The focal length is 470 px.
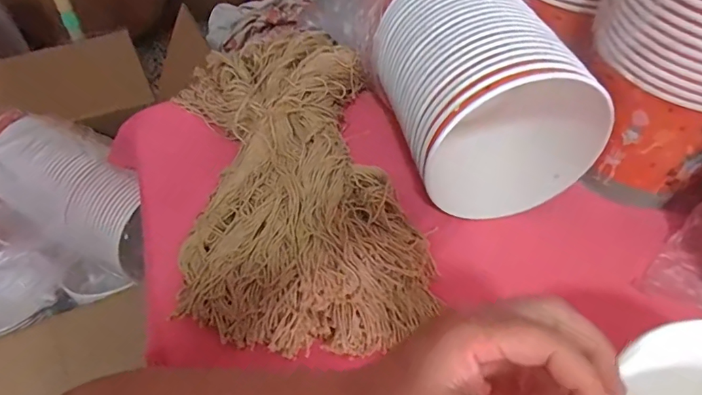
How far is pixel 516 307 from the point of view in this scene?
225 mm

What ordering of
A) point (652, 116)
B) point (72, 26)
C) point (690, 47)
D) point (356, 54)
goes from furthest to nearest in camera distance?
point (72, 26) → point (356, 54) → point (652, 116) → point (690, 47)

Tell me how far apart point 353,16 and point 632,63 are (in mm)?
323

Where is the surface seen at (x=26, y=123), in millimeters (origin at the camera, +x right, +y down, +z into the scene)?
(-527, -120, 768)

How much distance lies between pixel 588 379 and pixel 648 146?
315mm

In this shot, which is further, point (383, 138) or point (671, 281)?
point (383, 138)

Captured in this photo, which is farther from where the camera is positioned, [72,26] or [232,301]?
[72,26]

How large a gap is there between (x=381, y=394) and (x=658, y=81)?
1.136ft

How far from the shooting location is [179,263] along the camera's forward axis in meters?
0.415

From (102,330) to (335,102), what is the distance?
1.842 ft

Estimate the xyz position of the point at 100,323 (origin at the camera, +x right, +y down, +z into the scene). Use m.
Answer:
(-0.404, 0.203, 0.761)

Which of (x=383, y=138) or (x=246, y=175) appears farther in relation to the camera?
(x=383, y=138)

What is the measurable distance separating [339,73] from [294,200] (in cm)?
20.6

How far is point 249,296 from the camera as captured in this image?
0.376 meters

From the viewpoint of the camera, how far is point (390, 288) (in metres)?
0.385

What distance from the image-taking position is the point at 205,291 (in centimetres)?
38.5

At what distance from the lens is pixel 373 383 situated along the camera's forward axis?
220 mm

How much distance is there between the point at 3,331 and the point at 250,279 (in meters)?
0.577

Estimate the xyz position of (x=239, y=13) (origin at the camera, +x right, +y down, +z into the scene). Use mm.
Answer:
(-289, -477, 1223)

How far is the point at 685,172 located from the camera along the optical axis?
43.9 cm

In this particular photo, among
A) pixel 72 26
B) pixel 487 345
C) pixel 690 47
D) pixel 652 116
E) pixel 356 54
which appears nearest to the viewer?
pixel 487 345

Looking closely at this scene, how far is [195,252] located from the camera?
1.365 ft

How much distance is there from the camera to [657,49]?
1.241 ft
